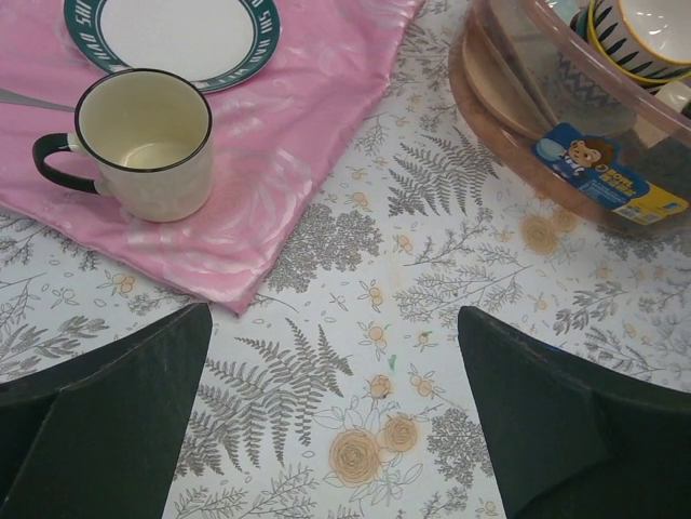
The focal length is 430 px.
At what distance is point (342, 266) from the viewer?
37.9cm

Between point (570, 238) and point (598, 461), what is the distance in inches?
17.06

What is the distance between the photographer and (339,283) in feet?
1.222

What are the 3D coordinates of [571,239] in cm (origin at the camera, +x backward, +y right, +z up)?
(-44.7, 24.9, 2.5)

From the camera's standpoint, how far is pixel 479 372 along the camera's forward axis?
12.7 cm

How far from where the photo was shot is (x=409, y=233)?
16.00 inches

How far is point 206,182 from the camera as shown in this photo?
1.119 ft

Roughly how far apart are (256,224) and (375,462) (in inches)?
8.38

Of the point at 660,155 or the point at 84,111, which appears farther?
the point at 660,155

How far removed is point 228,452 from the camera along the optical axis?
1.005 feet

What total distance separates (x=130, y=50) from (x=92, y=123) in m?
0.153

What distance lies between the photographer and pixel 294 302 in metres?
0.358

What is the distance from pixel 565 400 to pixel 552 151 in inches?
14.79

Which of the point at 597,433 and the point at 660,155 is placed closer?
the point at 597,433

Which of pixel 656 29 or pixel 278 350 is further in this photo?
pixel 656 29

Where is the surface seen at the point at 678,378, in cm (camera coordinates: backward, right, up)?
(-41.3, 33.7, -11.4)

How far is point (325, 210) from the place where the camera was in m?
0.396

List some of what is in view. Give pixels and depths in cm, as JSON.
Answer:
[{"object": "green-rimmed plate", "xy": [173, 27], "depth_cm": 42.4}, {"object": "metal utensil", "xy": [22, 100], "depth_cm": 36.9}]
